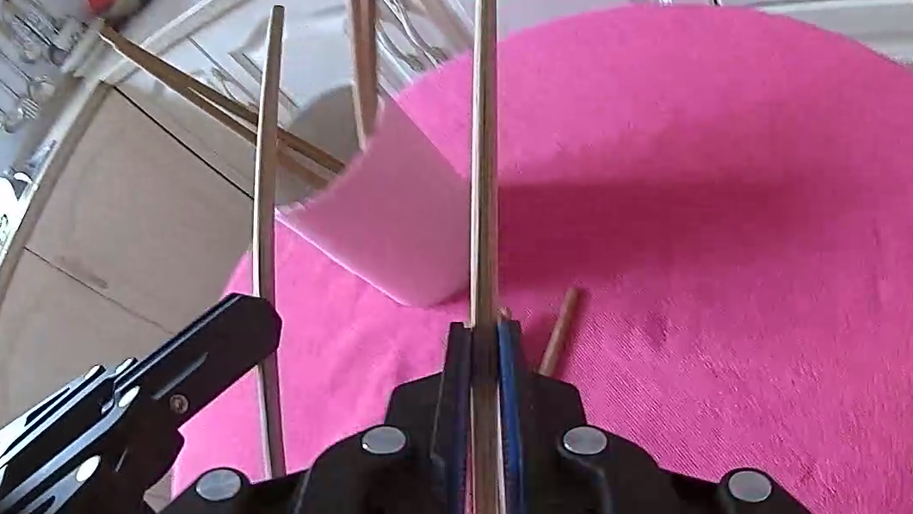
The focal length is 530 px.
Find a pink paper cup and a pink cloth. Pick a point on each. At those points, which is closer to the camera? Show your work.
Pink paper cup: at (391, 219), depth: about 24.4 cm
Pink cloth: at (831, 297), depth: about 19.4 cm
Comparison: 19.4 < 24.4
Answer: pink cloth
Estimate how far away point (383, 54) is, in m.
0.758
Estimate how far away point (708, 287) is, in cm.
22.7
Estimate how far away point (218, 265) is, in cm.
127.4
